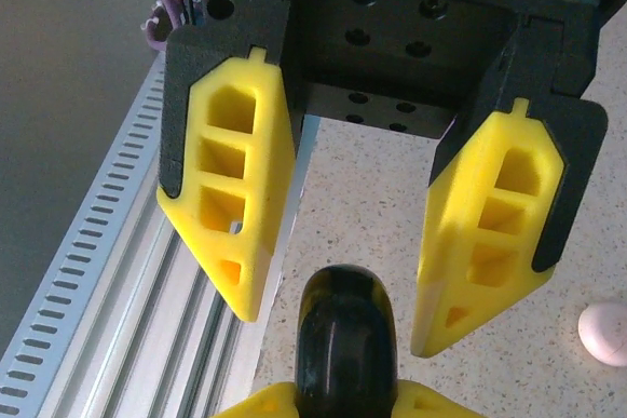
**Is the pale pinkish round case @ 613,334 closer to the left or right edge of the photo?**
right

**Which way, left or right, should you tell someone standing behind the camera and facing the same way to turn so the pale pinkish round case @ 613,334 is straight ahead?**
right

